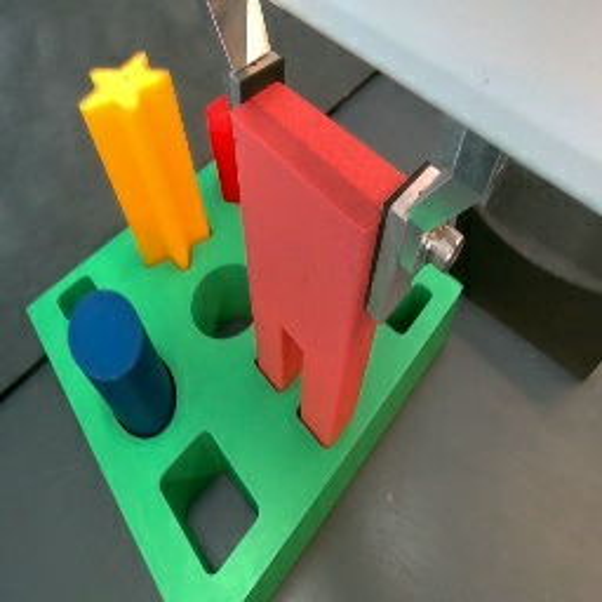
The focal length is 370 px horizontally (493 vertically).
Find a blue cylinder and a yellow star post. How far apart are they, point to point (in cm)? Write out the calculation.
Blue cylinder: at (109, 342), depth ≈ 19.3 cm
Yellow star post: at (132, 116), depth ≈ 20.9 cm
Difference in the image plane ≈ 9.6 cm
Depth difference = 20.9 - 19.3 = 1.6 cm
Total distance = √(difference in the image plane² + depth difference²) = √(9.6² + 1.6²) = 9.7 cm
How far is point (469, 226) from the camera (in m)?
0.281
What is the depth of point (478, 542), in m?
0.227
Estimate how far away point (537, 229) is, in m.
0.329
